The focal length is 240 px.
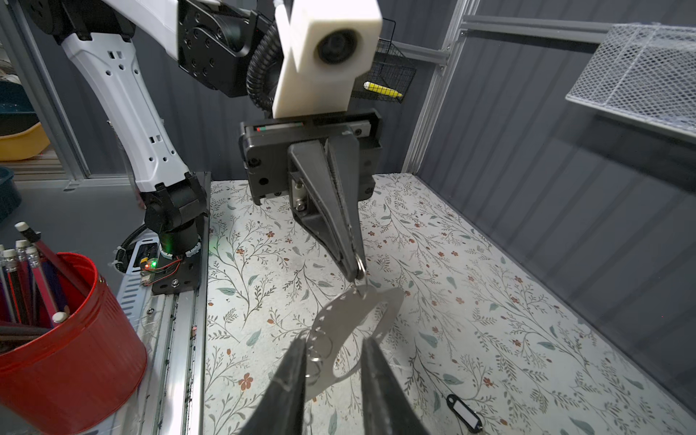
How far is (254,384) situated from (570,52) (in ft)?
2.76

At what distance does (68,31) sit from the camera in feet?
0.98

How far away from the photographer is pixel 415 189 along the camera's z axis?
33.51 inches

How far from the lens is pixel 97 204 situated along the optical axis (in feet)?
1.79

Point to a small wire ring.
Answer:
(360, 262)

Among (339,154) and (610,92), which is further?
(610,92)

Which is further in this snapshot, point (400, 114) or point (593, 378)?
point (400, 114)

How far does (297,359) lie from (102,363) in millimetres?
303

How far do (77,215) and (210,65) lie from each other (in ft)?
1.75

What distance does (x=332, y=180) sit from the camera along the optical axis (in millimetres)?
146

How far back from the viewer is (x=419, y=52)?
0.74 meters

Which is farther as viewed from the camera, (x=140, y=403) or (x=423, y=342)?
(x=423, y=342)

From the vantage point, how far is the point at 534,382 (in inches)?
15.44

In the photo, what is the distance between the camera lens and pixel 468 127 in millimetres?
765

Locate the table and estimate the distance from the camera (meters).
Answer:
[489,301], 0.509 meters

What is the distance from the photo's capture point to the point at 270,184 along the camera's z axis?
6.95 inches

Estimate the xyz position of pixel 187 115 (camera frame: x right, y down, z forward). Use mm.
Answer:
(-386, -236, 641)

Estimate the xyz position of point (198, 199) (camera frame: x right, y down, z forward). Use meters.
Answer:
(-0.239, -0.019, 0.426)

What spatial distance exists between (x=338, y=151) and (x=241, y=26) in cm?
16.9
